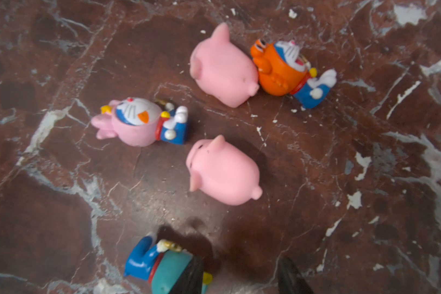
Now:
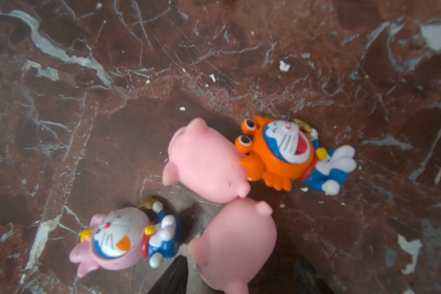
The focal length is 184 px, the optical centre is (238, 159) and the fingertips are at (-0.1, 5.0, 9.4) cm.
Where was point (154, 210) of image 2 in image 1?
[166, 108]
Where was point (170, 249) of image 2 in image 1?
[182, 131]
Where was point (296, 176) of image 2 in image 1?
[292, 85]
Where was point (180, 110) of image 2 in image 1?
[201, 33]
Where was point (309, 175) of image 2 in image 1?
[301, 87]
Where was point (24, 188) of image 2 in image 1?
[34, 77]
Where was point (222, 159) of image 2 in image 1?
[240, 60]
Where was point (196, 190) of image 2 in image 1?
[211, 88]
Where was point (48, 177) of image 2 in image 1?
[62, 70]
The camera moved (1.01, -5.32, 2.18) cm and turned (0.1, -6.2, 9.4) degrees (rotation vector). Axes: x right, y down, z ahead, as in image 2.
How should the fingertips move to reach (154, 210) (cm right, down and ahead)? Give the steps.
Same point in image 1: (166, 108)
Lens distortion: small
With the camera's turn undone = (166, 108) rotated by (-0.1, 6.2, -9.4) degrees = (181, 121)
Shift in y = 121 - 210 = -89 px
Pixels from centre = 121 - 159 = -38 px
Depth = (focal length * move down - pixels from centre * move ahead) / shift = (184 * (-5.32) - (-38) * 2.18) / (-89) = (-978.88 - (-82.84)) / (-89) = -896.04 / (-89) = 10.1 cm
Right of the camera ≈ -4.6 cm
Down from the camera ≈ 2.6 cm
Offset = (right, down, depth) - fingertips = (-4.6, 2.6, 10.1) - (-0.1, 5.0, 9.4) = (-4.5, -2.4, 0.7) cm
Would closing now pinch that exact spot? no
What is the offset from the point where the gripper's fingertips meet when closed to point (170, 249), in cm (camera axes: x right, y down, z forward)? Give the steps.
Same point in image 1: (182, 131)
Lens distortion: small
With the camera's turn undone = (182, 131) rotated by (-0.1, 6.2, -9.4) degrees = (199, 140)
Shift in y = 140 - 249 = -109 px
Pixels from centre = 140 - 159 = -19 px
Depth = (focal length * move down - pixels from centre * move ahead) / shift = (184 * (-5.32) - (-19) * 2.18) / (-109) = (-978.88 - (-41.42)) / (-109) = -937.46 / (-109) = 8.6 cm
Right of the camera ≈ -3.2 cm
Down from the camera ≈ 3.9 cm
Offset = (right, down, depth) - fingertips = (-3.2, 3.9, 8.6) - (-0.1, 5.0, 9.4) = (-3.1, -1.1, -0.8) cm
Would closing now pinch that exact spot? maybe
